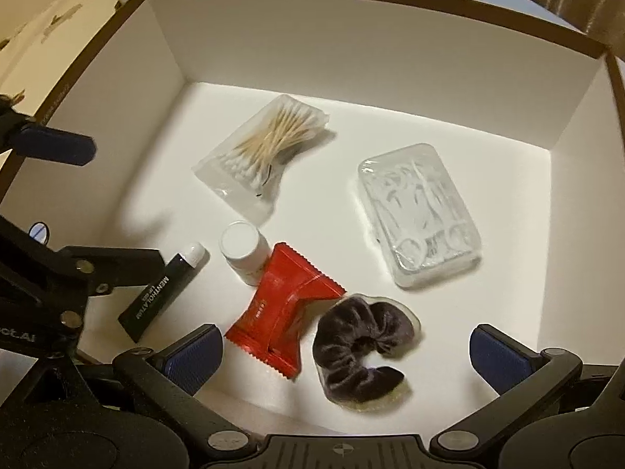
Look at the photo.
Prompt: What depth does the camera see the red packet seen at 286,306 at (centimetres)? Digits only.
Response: 22.3

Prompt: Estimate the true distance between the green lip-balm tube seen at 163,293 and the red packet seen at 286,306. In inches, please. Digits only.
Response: 3.7

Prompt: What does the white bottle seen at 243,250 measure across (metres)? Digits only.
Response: 0.034

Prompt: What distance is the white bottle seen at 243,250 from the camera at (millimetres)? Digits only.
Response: 219

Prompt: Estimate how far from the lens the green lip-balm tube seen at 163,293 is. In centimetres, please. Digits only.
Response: 24.9

